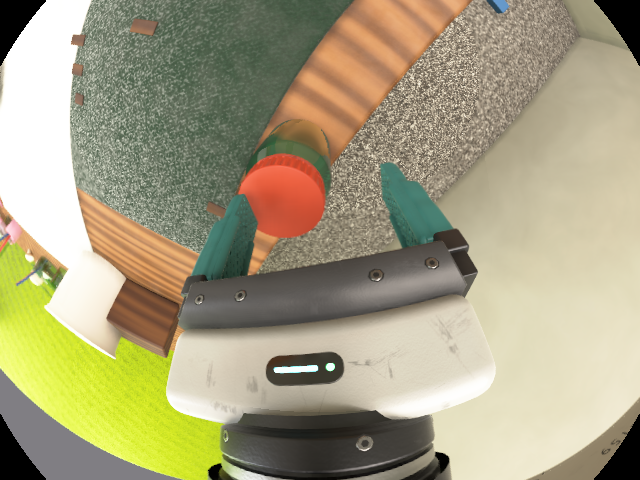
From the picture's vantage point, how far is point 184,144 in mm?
240

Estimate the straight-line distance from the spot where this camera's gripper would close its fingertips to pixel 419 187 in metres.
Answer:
0.072

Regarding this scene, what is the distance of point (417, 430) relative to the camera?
0.032 meters

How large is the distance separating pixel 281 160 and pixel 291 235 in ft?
0.211

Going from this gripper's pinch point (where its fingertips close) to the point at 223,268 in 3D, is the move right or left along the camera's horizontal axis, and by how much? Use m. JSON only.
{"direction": "left", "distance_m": 0.043}

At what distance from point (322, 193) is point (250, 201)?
56 mm

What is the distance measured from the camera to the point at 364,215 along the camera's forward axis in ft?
4.002

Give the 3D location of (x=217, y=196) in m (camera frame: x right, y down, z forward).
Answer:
(-0.154, -0.065, 0.301)

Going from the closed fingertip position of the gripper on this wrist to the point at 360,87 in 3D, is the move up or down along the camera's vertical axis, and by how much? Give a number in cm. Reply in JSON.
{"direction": "up", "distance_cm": 14.1}

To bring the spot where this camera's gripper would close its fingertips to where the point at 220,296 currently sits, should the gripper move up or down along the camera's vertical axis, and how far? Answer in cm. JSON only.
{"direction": "down", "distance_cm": 5.1}

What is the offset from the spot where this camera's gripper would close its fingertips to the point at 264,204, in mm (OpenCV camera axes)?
(-39, 5, 14)

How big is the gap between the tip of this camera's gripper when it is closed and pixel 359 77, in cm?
16.4

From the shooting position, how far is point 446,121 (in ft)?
2.666

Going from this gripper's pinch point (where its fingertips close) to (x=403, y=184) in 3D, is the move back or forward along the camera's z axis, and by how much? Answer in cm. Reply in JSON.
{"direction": "back", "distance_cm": 4.0}

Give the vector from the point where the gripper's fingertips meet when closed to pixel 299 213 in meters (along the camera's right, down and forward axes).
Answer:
(-0.012, 0.011, 0.019)

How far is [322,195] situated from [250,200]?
2.18 inches

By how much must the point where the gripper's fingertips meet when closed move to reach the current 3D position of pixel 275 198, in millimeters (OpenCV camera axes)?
(-30, 1, 10)

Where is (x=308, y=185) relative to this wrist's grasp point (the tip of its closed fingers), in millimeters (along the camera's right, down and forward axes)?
(-4, -7, 2)

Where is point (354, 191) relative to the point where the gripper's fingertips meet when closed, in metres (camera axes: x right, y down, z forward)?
(0.184, -0.221, 0.964)

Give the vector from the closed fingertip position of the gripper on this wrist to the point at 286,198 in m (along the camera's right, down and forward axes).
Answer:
(-0.021, 0.001, 0.010)
